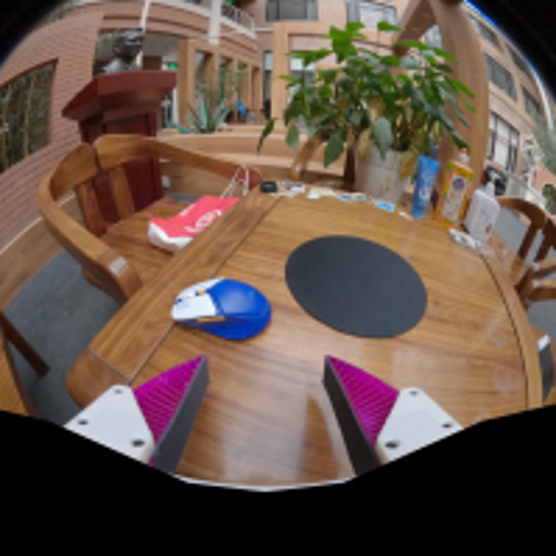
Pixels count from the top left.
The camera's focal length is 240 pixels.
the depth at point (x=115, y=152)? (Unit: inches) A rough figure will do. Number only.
27
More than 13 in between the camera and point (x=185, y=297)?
nope
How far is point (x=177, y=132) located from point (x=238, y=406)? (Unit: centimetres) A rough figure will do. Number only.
346
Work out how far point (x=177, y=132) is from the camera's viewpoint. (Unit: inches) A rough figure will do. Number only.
104
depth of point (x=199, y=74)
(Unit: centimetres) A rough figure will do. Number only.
415
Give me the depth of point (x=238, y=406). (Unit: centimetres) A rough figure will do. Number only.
19
